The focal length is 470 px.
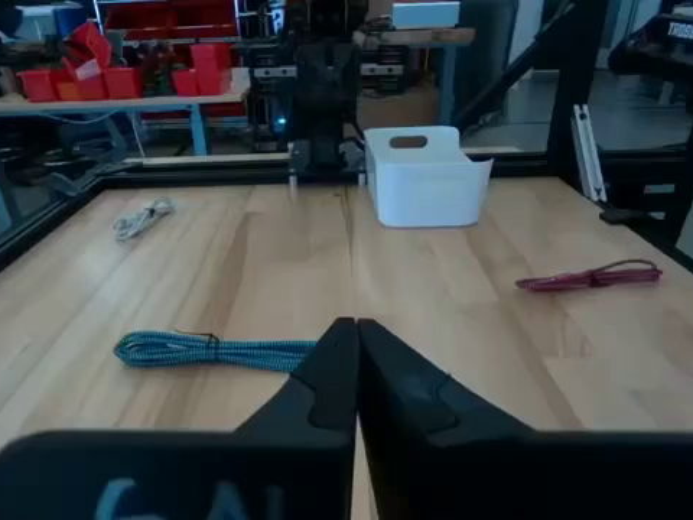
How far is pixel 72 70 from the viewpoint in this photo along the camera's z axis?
80.50 inches

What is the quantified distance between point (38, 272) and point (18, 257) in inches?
2.31

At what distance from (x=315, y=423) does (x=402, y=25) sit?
2375mm

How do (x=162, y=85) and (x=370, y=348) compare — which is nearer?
(x=370, y=348)

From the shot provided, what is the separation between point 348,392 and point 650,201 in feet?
2.823

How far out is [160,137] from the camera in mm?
3942

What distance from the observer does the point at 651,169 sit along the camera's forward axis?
74.9cm

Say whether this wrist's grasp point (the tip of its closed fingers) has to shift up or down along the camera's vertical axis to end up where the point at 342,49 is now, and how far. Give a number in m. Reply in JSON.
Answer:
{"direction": "up", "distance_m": 0.253}

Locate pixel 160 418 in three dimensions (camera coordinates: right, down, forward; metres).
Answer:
(-0.125, 0.106, 0.305)

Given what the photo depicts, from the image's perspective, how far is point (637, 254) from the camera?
515mm

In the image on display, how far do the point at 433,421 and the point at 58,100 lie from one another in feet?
8.390

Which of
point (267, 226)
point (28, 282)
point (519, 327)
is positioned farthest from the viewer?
point (267, 226)

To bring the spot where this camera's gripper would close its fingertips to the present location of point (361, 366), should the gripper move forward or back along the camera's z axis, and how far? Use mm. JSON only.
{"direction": "back", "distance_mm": 26}

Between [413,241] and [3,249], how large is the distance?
47.3 cm

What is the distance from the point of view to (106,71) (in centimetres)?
205.7

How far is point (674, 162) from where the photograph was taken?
2.448ft

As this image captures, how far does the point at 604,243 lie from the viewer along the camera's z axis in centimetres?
54.1

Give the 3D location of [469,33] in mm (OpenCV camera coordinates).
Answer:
(561, -1034, 2176)

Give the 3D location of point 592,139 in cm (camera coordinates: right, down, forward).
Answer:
(35.2, -17.3, 68.9)

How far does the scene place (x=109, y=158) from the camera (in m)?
3.386

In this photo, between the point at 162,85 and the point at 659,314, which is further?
the point at 162,85

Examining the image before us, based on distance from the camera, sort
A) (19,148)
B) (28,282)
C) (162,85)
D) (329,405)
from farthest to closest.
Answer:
(19,148) > (162,85) > (28,282) > (329,405)

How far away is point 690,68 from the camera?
0.678 metres

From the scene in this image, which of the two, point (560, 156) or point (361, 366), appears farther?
point (560, 156)

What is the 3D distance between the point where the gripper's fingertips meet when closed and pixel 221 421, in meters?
0.229

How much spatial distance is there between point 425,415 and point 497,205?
62.2 centimetres

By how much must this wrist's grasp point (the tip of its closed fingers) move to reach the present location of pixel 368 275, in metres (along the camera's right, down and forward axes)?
(0.018, -0.005, 0.371)
